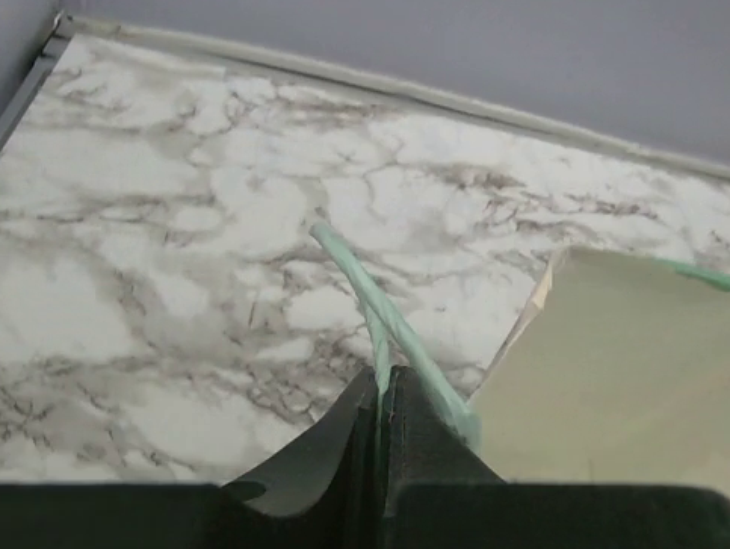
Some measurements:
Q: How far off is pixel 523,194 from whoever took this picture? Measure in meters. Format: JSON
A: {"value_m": 0.559}
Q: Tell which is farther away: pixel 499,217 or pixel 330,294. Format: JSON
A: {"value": "pixel 499,217"}
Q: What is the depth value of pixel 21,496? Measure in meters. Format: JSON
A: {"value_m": 0.034}
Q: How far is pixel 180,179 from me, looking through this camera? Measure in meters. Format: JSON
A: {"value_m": 0.498}
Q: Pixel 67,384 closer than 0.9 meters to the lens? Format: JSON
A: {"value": true}
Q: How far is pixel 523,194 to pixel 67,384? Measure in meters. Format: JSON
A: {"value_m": 0.408}
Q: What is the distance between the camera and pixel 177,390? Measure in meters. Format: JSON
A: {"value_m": 0.395}
